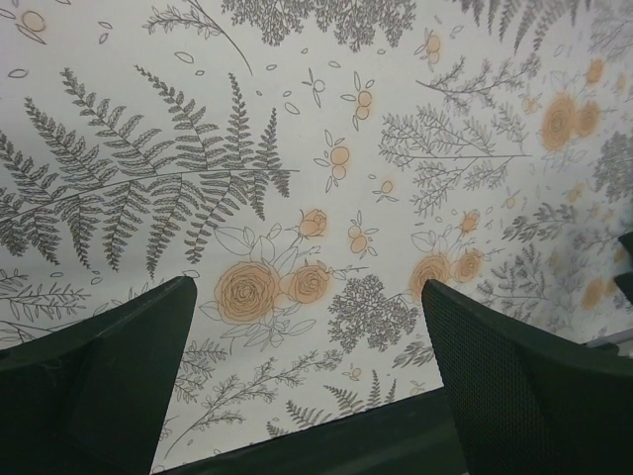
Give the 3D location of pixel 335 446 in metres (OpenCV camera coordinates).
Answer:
(0.021, 0.162, 0.304)

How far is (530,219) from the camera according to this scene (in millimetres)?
338

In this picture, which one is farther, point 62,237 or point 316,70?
point 316,70

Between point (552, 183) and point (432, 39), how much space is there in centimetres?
18.5

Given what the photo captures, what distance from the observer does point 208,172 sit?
0.658ft

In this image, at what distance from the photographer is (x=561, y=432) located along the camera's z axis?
67 millimetres

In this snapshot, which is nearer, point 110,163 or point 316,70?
point 110,163

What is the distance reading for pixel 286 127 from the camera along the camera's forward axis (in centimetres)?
21.3

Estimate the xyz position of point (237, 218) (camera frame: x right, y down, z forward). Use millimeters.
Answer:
(-39, -13, 215)

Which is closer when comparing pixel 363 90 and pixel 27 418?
pixel 27 418

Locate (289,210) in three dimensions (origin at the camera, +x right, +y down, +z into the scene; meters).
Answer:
(-0.011, -0.018, 0.228)

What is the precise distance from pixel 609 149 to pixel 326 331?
12.89 inches

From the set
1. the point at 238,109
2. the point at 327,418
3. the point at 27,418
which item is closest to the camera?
the point at 27,418

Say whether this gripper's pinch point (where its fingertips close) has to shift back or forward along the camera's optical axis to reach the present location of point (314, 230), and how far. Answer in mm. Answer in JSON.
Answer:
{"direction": "forward", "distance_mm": 90}

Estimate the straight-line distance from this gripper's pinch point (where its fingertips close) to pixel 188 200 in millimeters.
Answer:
88

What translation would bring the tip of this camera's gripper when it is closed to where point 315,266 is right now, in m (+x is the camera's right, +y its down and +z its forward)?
(0.005, -0.002, 0.098)

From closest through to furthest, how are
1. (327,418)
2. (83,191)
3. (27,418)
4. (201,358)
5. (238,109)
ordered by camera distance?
(27,418) < (83,191) < (238,109) < (201,358) < (327,418)

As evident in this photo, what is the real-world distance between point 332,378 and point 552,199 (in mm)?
252

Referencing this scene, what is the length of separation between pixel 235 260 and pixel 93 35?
0.125m

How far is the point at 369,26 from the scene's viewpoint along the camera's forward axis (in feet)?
0.718

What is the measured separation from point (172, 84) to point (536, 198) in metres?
0.305

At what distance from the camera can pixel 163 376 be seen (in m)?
0.121

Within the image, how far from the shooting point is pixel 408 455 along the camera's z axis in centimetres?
35.3

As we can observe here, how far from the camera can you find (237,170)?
20.7 centimetres

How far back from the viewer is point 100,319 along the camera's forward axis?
0.100 m

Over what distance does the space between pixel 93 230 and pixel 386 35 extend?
0.629 ft

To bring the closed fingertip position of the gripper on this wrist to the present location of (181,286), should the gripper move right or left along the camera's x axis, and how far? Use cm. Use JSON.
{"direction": "left", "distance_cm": 4.4}
